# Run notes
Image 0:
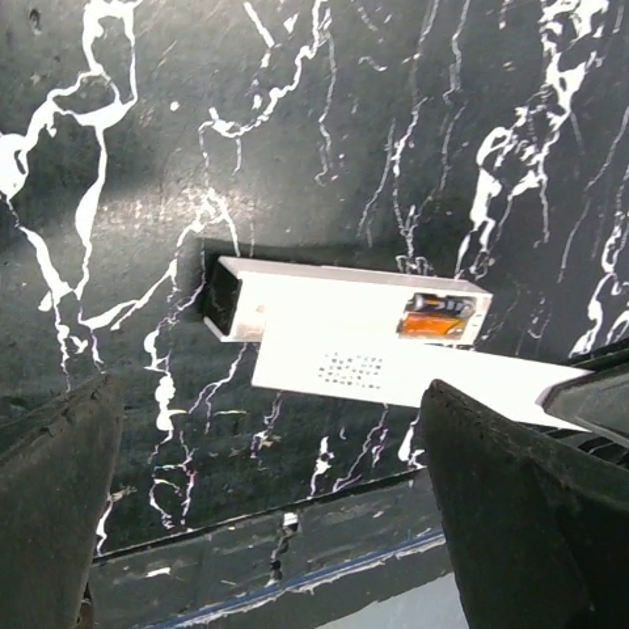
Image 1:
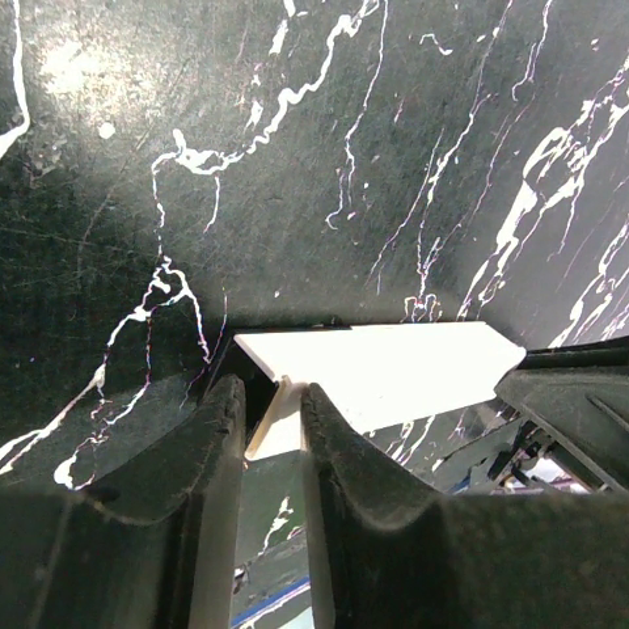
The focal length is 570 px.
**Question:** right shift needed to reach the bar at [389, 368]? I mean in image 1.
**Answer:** Yep

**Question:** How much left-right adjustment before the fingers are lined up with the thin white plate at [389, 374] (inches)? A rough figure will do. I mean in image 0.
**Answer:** 2 in right

